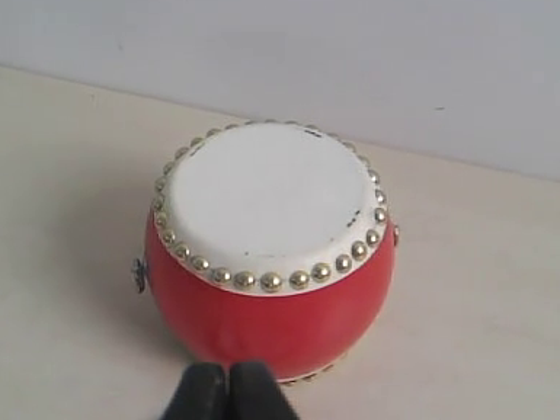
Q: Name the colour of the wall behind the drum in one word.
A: White
Q: How far does the camera sit from the point at <89, 279>, in inches? Just the number.
A: 17.8
Q: Camera distance of the point at <58, 404>, in inches? Just the number.
A: 15.6
Q: Say which is more distant from the camera: the point at <99, 321> or the drum at pixel <269, 250>.
A: point at <99, 321>
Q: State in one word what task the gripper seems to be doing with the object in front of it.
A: Grasping
Q: What is the distance between the camera and the point at <37, 329>, in inches? Just the number.
A: 16.8
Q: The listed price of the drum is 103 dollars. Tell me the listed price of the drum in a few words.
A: 103 dollars
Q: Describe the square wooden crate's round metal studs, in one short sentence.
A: The studs are round and metallic, but they are on a round drum, not a square wooden crate.
